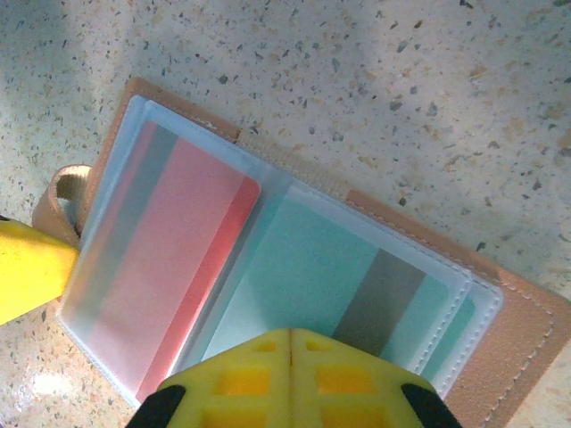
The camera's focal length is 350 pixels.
depth of the teal-green card @ <313, 267>
1) 9 cm
2) 5 cm
-> 1
depth of the spot at <79, 375>
1) 10 cm
2) 15 cm
-> 2
depth of the spot at <259, 215>
1) 10 cm
2) 5 cm
-> 1
depth of the spot at <451, 287>
1) 8 cm
2) 4 cm
-> 1
depth of the spot at <519, 94>
1) 8 cm
2) 13 cm
-> 1
